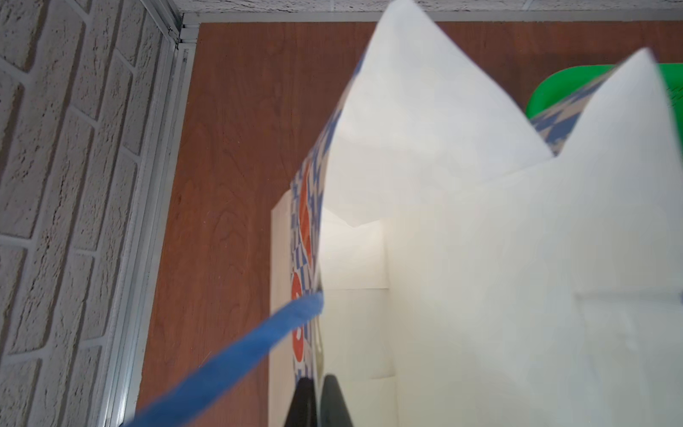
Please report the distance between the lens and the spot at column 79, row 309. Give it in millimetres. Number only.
337
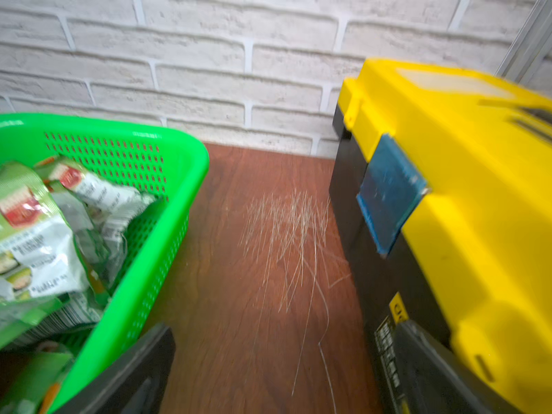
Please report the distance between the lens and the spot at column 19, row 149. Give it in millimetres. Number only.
261
